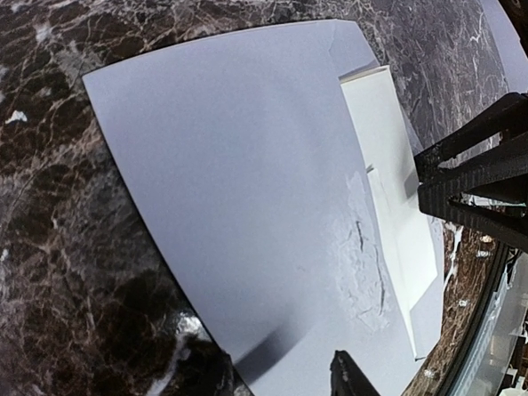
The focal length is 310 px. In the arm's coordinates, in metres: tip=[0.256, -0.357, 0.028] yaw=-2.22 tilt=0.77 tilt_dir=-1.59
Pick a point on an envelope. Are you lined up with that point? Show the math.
Envelope: at (229, 133)
Where the gripper would land, going straight down: (264, 354)
Error right in the image ≈ -0.012 m
Error up in the image ≈ 0.077 m
Image right, in the arm's axes = (cos(yaw), sin(yaw)) = (cos(-2.22), sin(-2.22)) = (-0.605, -0.797)
Image up, in the arm's axes = (-sin(yaw), cos(yaw)) = (0.797, -0.605)
Move = error right × image right + error up × image up = -0.012 × (-0.605, -0.797) + 0.077 × (0.797, -0.605) = (0.069, -0.037) m
Target = tip + move = (0.256, -0.357) + (0.069, -0.037) = (0.325, -0.394) m
Length of the move = √(0.069² + (-0.037)²) = 0.078 m
Lined up (within 0.02 m)? 0.078 ≥ 0.02, so no
